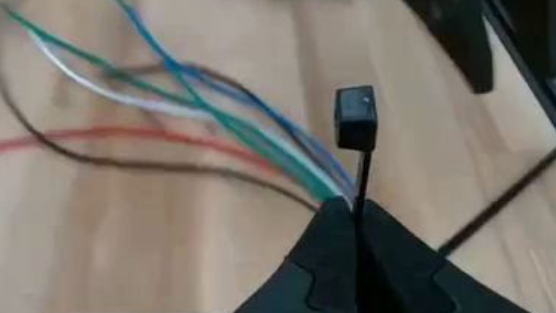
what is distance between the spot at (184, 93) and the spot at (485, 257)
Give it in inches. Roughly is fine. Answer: 6 inches
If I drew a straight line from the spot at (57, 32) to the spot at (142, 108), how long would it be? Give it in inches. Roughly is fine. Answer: 3 inches
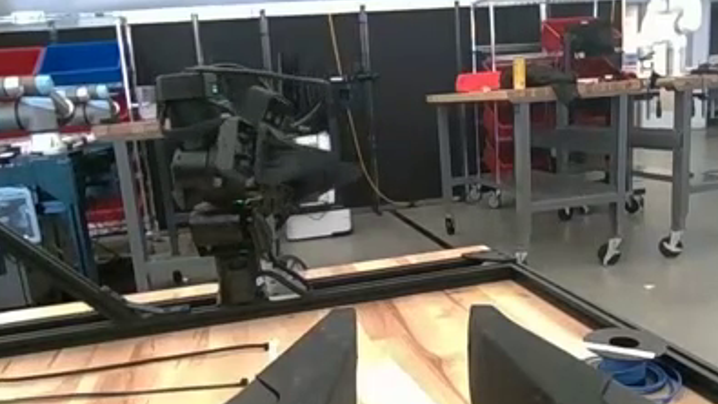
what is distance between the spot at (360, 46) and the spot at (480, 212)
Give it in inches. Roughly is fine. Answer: 62 inches
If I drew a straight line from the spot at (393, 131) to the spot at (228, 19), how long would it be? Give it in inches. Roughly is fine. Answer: 59 inches
